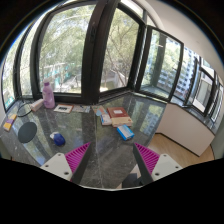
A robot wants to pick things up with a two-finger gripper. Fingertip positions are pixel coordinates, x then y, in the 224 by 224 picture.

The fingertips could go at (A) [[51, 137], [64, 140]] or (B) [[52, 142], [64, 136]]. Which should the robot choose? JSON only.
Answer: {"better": "B", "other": "slips"}

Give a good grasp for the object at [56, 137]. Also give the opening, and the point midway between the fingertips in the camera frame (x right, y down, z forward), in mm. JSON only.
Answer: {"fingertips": [[52, 143], [62, 134]], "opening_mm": 89, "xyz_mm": [-316, 157, 417]}

